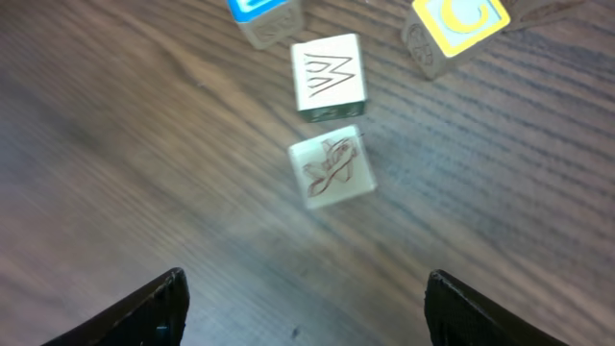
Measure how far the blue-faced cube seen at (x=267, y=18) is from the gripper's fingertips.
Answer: about 11.8 cm
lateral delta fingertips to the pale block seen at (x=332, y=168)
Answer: 1.1 cm to the right
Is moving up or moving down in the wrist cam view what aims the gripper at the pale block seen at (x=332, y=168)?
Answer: up
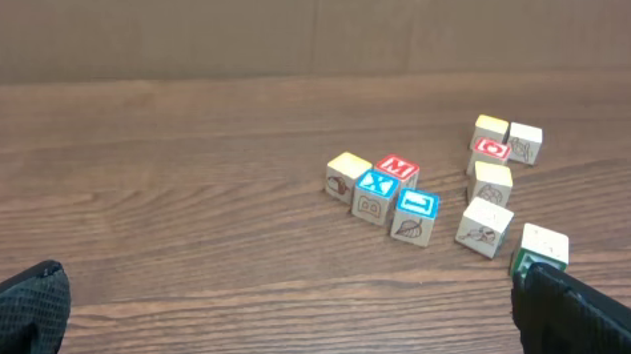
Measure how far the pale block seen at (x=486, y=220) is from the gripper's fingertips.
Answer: about 27.9 cm
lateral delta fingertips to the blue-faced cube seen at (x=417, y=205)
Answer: 10.1 cm to the right
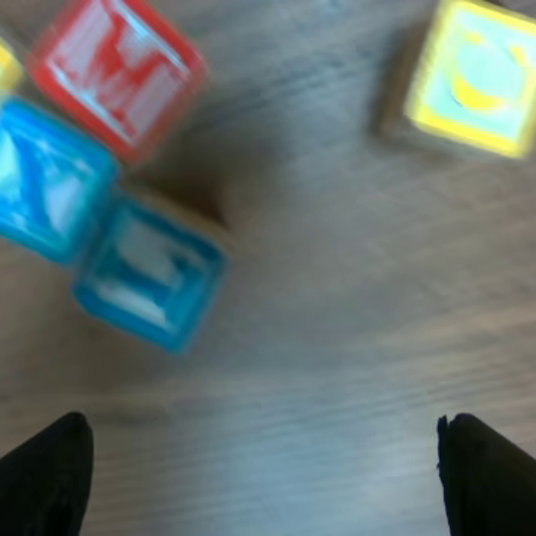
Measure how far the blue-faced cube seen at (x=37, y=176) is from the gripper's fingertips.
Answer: about 7.8 cm
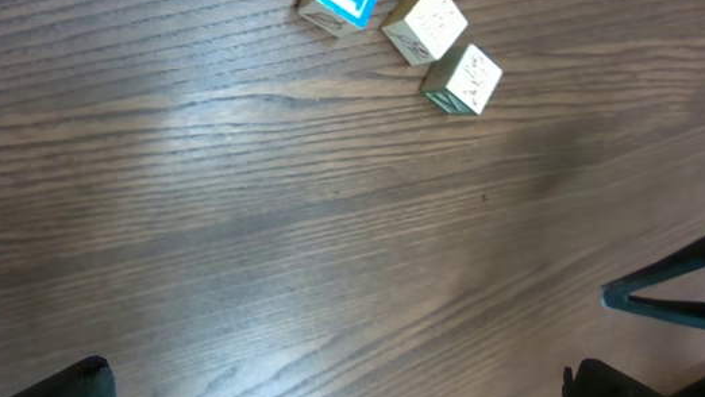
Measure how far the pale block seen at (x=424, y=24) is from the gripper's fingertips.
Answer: about 20.9 cm
